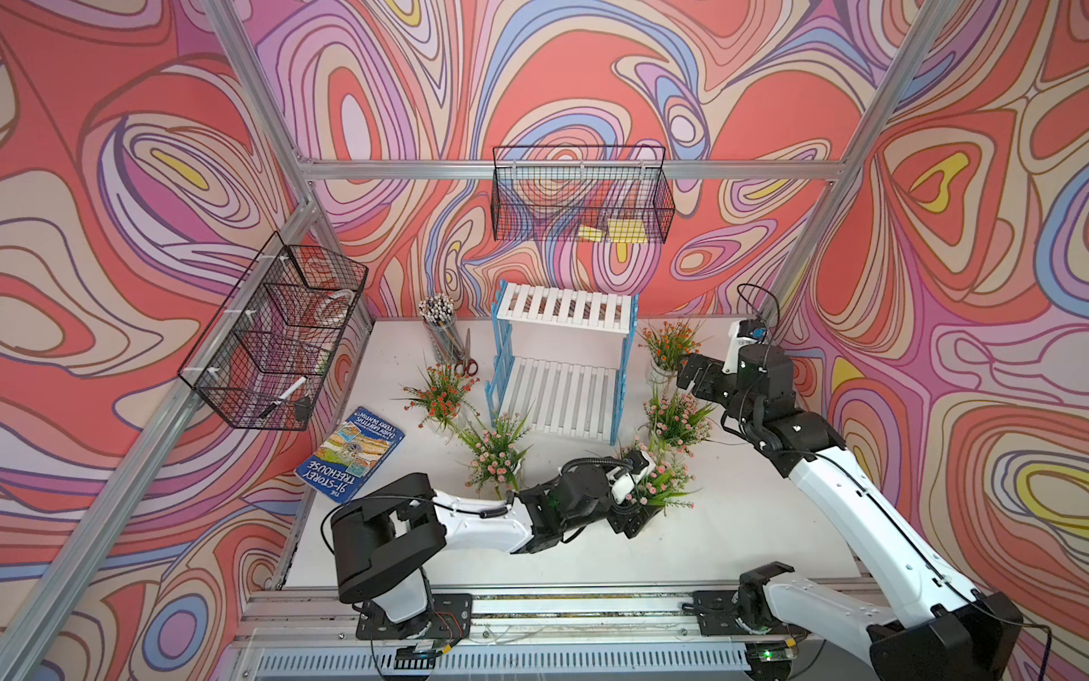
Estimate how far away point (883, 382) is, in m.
0.826
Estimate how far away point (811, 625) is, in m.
0.564
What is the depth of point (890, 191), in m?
0.817
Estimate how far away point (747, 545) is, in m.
0.821
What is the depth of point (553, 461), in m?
0.942
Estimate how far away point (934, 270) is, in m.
0.721
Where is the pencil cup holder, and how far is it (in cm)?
(436, 310), 98.6 cm
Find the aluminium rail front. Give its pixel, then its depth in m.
(653, 633), 0.740 m
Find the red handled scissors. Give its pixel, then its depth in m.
(468, 366), 1.114 m
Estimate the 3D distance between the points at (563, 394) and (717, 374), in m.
0.436
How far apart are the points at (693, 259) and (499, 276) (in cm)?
53.2
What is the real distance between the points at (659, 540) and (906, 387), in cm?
54.4
